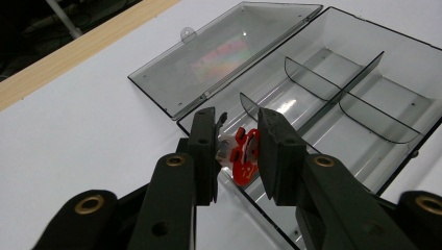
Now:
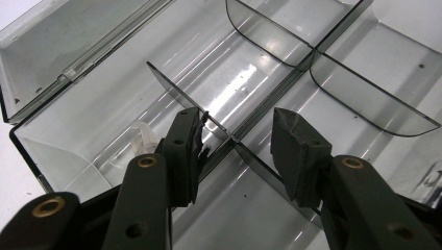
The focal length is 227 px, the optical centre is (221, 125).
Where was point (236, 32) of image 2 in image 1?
[289, 79]
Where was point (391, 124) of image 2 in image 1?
[393, 136]
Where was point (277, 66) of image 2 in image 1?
[316, 100]
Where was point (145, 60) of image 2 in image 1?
[229, 93]
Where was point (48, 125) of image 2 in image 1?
[167, 129]
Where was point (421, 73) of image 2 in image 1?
[413, 108]
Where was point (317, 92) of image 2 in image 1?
[343, 116]
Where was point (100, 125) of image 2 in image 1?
hidden
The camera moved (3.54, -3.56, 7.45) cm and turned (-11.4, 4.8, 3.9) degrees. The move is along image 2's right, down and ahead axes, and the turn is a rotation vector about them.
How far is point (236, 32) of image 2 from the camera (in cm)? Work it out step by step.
Same point in image 1: (289, 79)
Lens distortion: small
Without the rotation = (289, 79) rotated by (11.4, -4.8, -3.9) degrees = (267, 27)
Parallax in x = 267 - 236 = 31 px
Pixels from centre = 267 - 221 = 46 px
Depth = (focal length × move right - pixels from centre × move ahead) / parallax = (227 × 3.54 - 46 × 7.45) / 31 = (803.58 - 342.7) / 31 = 460.88 / 31 = 14.9 cm
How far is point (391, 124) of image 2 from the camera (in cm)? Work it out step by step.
Same point in image 1: (393, 136)
Lens distortion: small
Without the rotation = (393, 136) rotated by (11.4, -4.8, -3.9) degrees = (366, 81)
Parallax in y = 81 - 124 = -43 px
Pixels from centre = 81 - 125 = -44 px
Depth = (focal length × move down - pixels from centre × move ahead) / parallax = (227 × (-3.56) - (-44) × 7.45) / (-43) = (-808.12 - (-327.8)) / (-43) = -480.32 / (-43) = 11.2 cm
